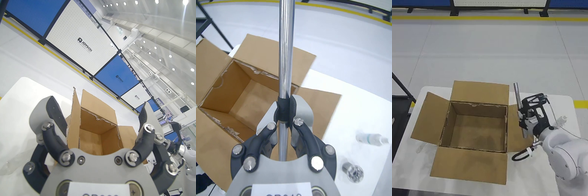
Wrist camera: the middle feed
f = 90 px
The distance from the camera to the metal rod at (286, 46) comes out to 3.8 in.
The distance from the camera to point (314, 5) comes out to 63.8 in.
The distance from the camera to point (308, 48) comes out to 52.3 in.
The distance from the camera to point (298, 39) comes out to 54.7 in.
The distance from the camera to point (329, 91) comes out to 17.2 in.
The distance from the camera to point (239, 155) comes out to 2.5 in.
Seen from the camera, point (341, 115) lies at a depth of 15.9 in.
